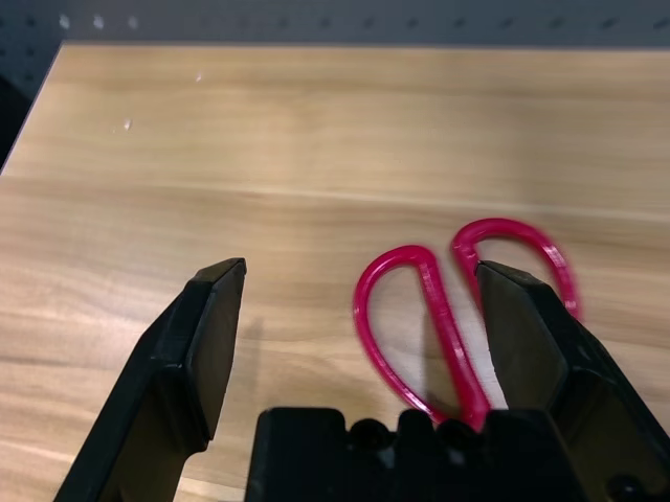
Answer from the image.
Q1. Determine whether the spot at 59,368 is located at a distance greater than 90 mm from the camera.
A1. Yes.

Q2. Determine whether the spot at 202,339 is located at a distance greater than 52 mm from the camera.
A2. Yes.

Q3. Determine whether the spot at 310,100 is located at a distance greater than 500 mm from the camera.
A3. No.

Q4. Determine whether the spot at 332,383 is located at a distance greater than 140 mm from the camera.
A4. Yes.

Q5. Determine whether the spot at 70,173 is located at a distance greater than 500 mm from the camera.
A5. No.

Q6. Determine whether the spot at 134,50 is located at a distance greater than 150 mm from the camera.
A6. Yes.

